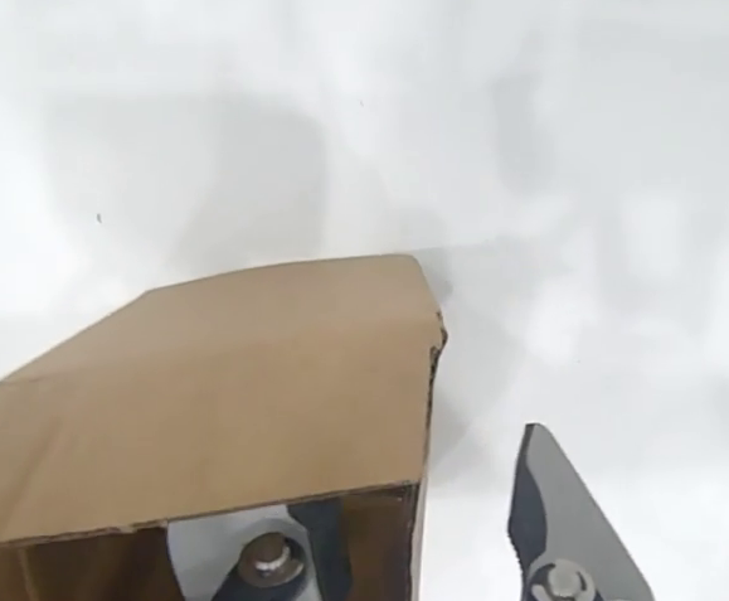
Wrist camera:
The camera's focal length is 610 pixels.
In this photo, does the surface at <431, 590> lie less than 0.11 m from the point the shot was taken from? Reply YES or NO.
Answer:
NO
So is the surface at <529, 245> further from the camera than 0.4 m, would you say? Reply YES or NO.
Answer:
NO
Camera distance of the surface at <621, 360>? A rough figure will do.
Answer:
0.18 m
What depth would a depth sensor at the camera report for the surface at <30, 272>? A rough figure will do.
Answer:
0.18 m
Say the depth of the surface at <290, 158>. A rough figure will do.
Answer:
0.17 m
From the camera, how far is the surface at <458, 471>? A rough figure will do.
Answer:
0.19 m
